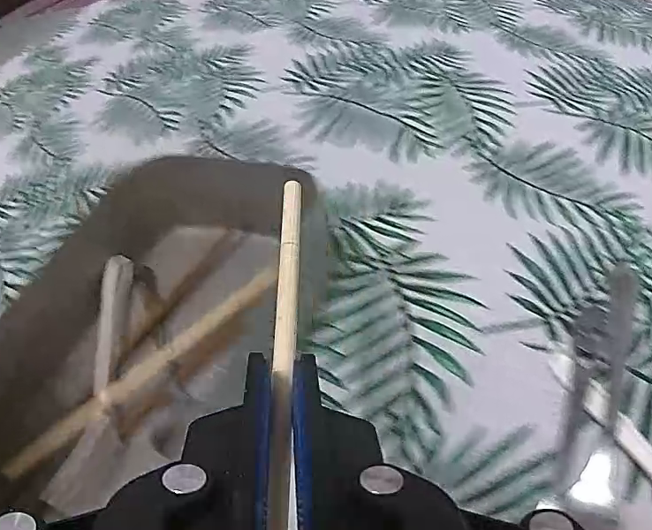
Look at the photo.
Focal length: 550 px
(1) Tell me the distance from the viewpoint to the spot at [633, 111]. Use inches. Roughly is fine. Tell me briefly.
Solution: The camera is separated from the spot at [633, 111] by 14 inches.
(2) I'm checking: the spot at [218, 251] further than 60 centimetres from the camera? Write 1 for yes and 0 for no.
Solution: 0
